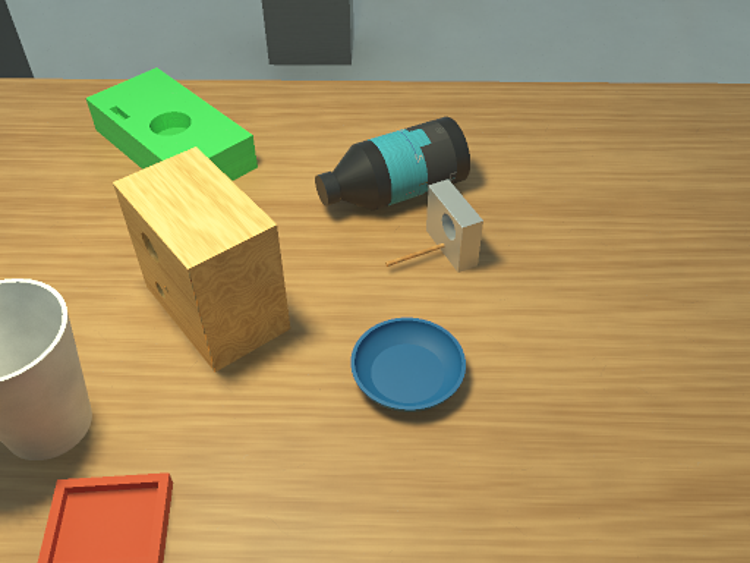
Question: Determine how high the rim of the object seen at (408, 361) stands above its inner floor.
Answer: Roughly 1.5 cm

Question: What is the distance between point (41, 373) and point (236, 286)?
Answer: Roughly 14.5 cm

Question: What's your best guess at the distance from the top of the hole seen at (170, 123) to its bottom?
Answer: Roughly 1.9 cm

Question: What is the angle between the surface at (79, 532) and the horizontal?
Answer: Roughly 0 degrees

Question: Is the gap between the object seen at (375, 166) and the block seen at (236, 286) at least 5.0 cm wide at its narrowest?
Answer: Yes

